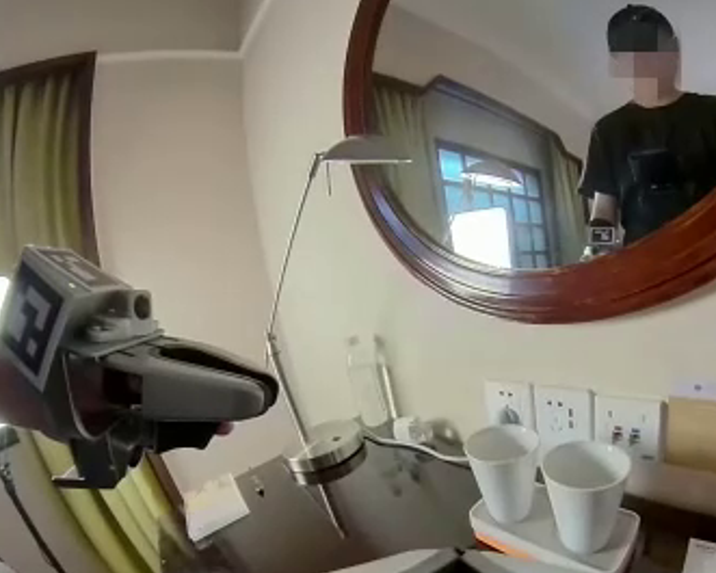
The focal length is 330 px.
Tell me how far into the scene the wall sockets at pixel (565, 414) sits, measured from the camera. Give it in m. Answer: 0.355m.
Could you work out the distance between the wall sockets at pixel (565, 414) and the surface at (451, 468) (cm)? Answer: 22.8cm.
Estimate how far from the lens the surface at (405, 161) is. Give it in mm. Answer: 427mm.
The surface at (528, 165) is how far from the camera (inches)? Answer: 15.2in.
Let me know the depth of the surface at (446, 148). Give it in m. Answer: 0.509m.
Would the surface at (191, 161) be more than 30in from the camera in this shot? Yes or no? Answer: Yes.
